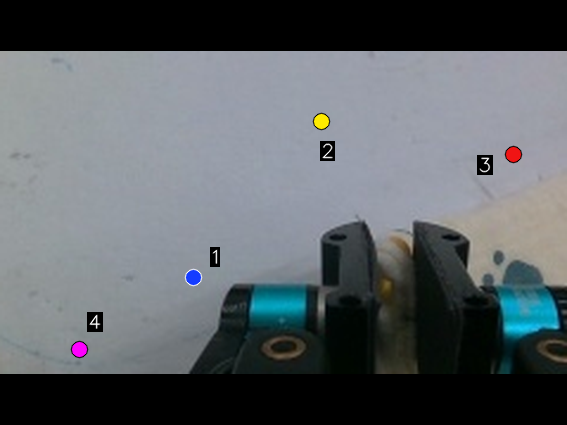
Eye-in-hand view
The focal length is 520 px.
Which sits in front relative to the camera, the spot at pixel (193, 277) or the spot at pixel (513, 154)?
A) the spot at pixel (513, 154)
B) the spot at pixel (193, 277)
B
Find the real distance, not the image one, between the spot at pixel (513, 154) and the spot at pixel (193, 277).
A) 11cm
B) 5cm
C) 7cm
A
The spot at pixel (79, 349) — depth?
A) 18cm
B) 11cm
B
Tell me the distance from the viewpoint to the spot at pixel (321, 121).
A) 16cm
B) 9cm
A
